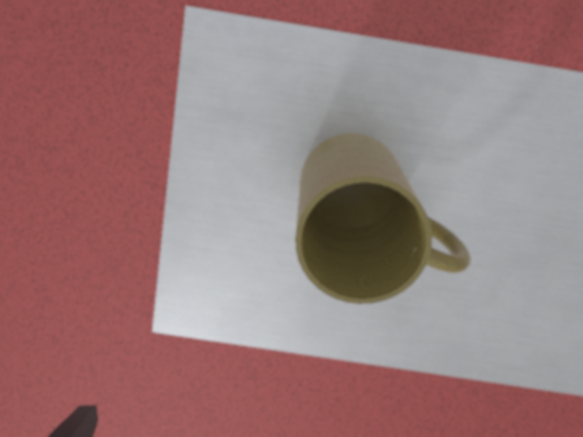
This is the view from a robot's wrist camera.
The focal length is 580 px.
Could you work out the full three-part move from my fingertips to pixel (269, 88)?
=> Left by 3.6 centimeters, up by 2.5 centimeters and forward by 27.4 centimeters
Teleop question: on the wrist feed, do I drive up or down to aim at pixel (463, 75)?
=> Up
Would the mug @ (366, 224) remain out ahead of the end effector after it moves 40 centimeters forward? Answer yes or no.
=> No
Give me the side offset to the mug @ (366, 224), measured from the fingertips.
=> Right by 2.8 centimeters
